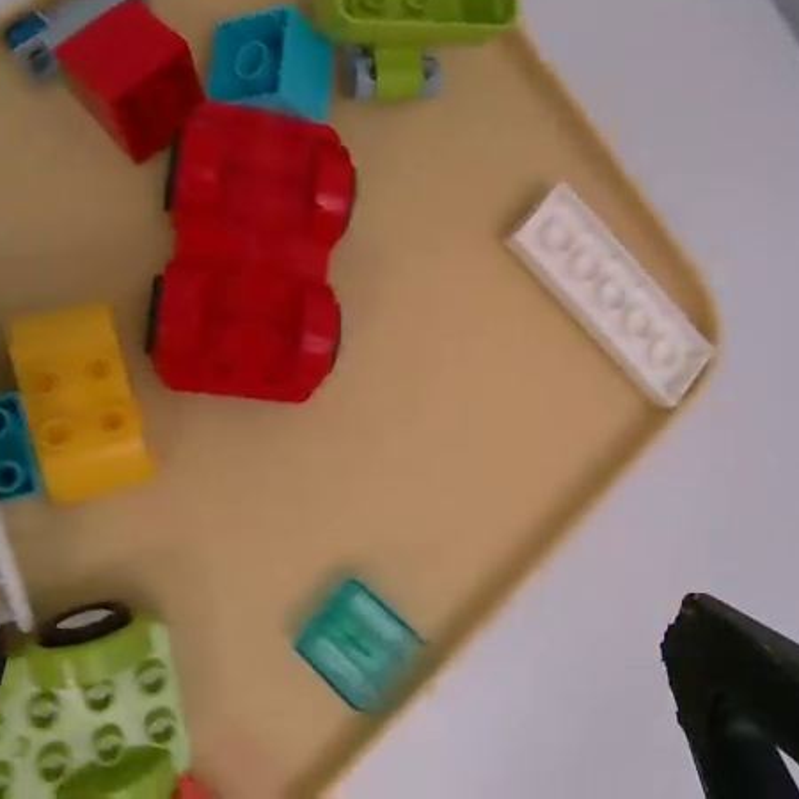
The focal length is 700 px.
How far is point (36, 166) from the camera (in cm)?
23.3
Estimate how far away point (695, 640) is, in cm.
8.8
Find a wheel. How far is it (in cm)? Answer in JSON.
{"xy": [89, 622], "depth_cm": 22.0}
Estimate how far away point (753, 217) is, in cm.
31.1
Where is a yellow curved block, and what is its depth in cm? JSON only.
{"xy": [82, 412], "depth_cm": 21.3}
